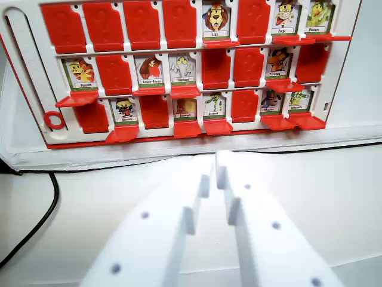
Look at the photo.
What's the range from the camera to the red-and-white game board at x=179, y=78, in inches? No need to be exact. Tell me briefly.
Depth: 8 inches.

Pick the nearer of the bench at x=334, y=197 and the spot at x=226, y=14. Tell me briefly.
The spot at x=226, y=14, it seems.

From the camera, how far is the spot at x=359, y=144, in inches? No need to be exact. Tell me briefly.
Looks like 10 inches.

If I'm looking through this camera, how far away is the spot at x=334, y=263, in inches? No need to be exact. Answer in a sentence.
It's roughly 8 inches from the lens.

